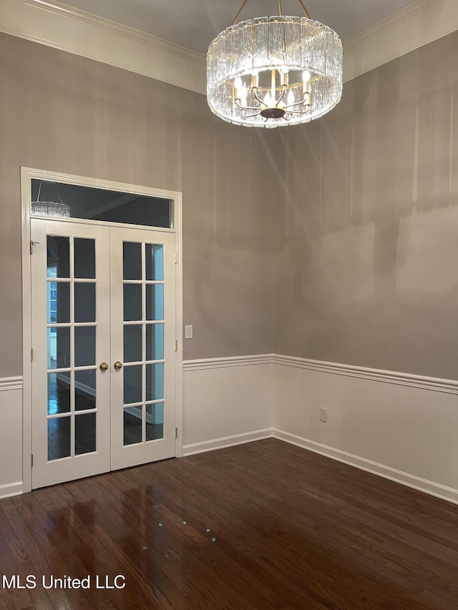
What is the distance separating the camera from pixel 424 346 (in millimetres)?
3551

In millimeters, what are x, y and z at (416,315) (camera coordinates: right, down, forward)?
(1428, 82, 3607)

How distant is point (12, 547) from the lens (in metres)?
2.71

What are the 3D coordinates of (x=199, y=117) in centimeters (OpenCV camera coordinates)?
(-27, -173, 438)

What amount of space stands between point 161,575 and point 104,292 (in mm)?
2164

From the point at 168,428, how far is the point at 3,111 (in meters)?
2.84

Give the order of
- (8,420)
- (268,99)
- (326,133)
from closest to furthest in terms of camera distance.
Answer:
(268,99)
(8,420)
(326,133)

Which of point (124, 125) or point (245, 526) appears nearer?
point (245, 526)

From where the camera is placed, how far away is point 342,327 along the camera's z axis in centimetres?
419

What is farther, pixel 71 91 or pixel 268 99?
pixel 71 91

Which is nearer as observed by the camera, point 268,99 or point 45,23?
point 268,99

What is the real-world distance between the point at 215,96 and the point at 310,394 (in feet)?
9.22

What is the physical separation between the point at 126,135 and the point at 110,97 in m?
0.32

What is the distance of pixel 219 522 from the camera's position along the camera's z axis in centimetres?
305

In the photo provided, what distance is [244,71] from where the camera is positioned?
243 centimetres

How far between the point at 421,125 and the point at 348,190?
78cm

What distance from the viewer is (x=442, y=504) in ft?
10.9

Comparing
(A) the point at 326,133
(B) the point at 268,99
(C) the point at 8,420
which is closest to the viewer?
(B) the point at 268,99

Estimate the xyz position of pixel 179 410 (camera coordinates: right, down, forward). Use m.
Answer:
(-0.44, 0.96, 4.27)

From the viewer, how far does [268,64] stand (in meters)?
2.38

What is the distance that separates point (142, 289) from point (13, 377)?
1230 mm

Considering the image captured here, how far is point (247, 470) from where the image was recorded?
3936 mm

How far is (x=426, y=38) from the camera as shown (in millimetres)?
3541
